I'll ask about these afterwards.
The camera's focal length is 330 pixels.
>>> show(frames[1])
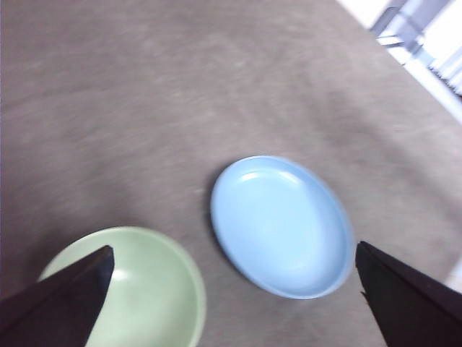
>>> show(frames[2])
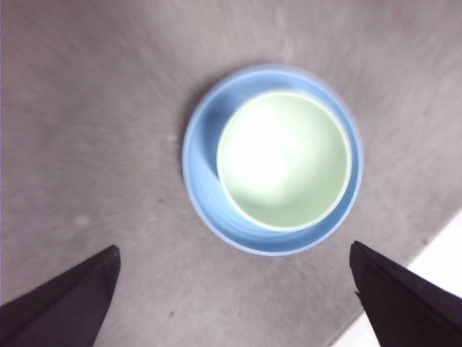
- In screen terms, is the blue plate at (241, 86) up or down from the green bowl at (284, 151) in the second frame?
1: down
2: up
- 2
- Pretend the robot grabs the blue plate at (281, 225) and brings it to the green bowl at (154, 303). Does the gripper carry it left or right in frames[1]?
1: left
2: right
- 1
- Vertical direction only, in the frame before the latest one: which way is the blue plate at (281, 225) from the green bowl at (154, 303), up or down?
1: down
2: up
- 2
